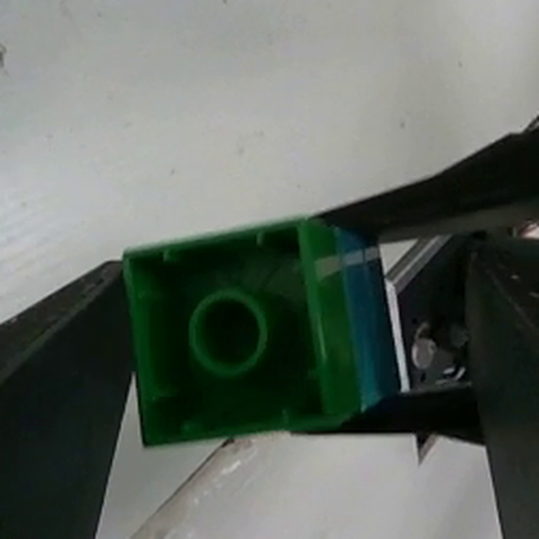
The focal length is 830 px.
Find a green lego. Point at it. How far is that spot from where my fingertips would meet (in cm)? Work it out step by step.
Where the fingertips would meet: pixel (313, 278), depth ≈ 14.9 cm
Green lego: pixel (240, 323), depth ≈ 13.8 cm
Ahead = object depth - fingertip depth = 13.8 - 14.9 = -1.1 cm
Right of the fingertips ≈ -1.2 cm
Down from the fingertips ≈ 0.6 cm
Distance = √(ahead² + right² + down²) = √((-1.1)² + (-1.2)² + 0.6²) = 1.7 cm
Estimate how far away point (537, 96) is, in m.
0.672
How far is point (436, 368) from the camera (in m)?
0.520
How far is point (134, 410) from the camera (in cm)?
29.9
